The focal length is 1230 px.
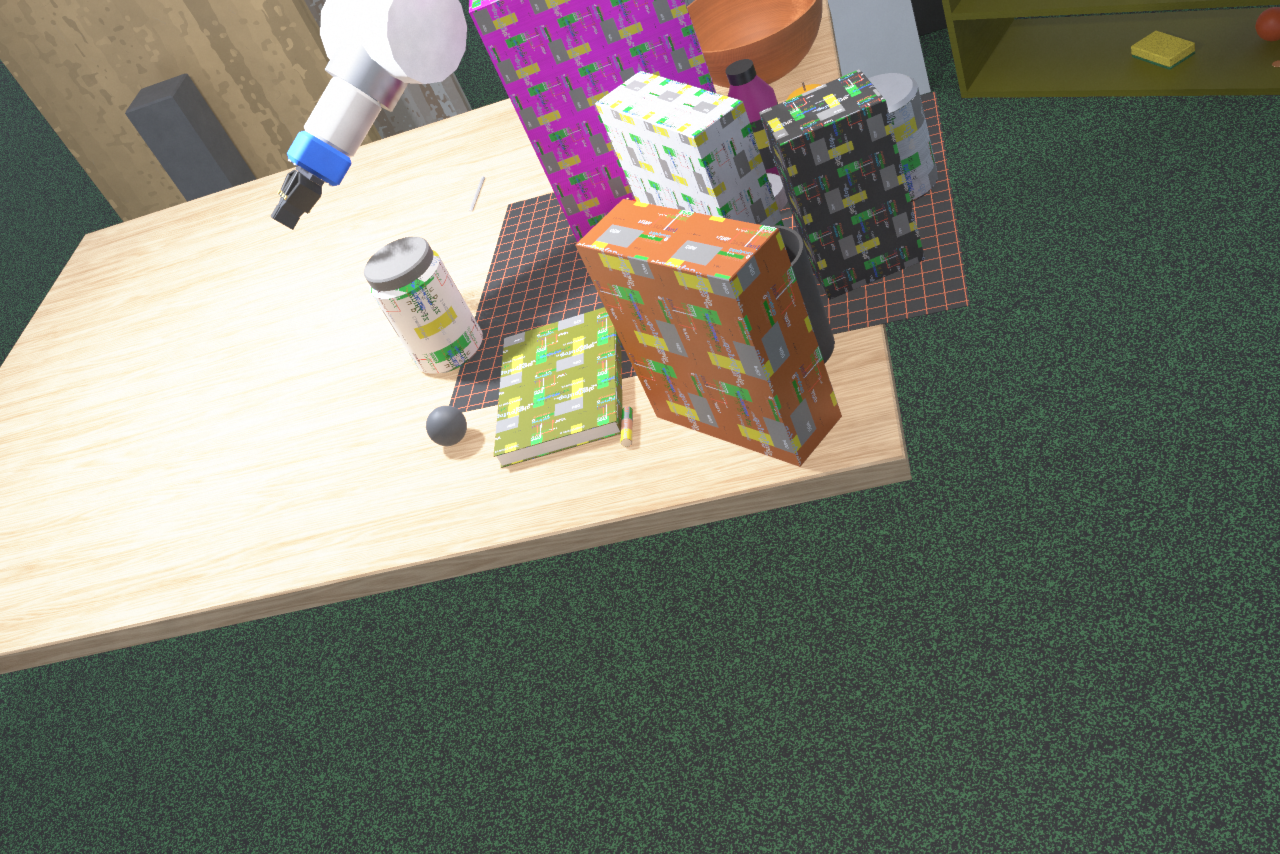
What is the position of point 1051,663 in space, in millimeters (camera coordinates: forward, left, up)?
(1722, -575, -331)

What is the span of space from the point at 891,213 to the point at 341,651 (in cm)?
148.7

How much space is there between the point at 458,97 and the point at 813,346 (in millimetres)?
2784

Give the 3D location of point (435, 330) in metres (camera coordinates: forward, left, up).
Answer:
(1.256, 0.209, 0.098)

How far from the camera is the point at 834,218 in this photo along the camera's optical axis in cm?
110.6

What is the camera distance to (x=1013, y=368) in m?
2.154

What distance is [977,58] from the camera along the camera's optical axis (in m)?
2.821

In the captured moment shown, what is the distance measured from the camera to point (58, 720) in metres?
2.373

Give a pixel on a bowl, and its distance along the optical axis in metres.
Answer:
(751, 25), 1.567 metres

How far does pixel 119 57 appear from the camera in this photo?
2.678 metres

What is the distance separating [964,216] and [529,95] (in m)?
1.485

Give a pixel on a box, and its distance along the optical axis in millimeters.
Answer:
(714,326), 950 millimeters

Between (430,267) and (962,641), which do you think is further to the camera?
(962,641)

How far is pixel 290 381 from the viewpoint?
4.580 ft

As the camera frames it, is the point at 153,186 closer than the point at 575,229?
No

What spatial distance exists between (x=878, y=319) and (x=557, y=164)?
0.394m

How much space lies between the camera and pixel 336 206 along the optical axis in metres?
1.678

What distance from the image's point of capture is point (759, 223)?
3.662ft

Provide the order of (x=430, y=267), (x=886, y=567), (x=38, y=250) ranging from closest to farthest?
1. (x=430, y=267)
2. (x=886, y=567)
3. (x=38, y=250)
